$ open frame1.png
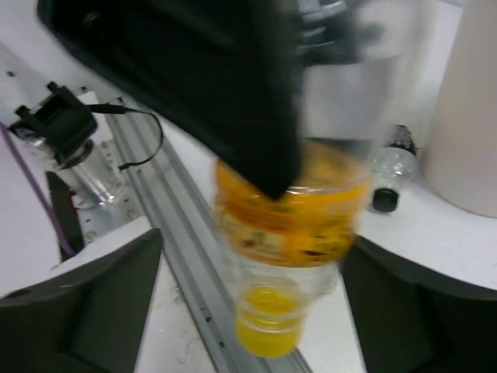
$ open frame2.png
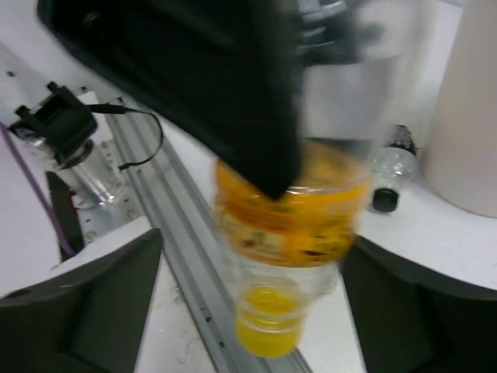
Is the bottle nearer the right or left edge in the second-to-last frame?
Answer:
right
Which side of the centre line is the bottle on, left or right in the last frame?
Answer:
right
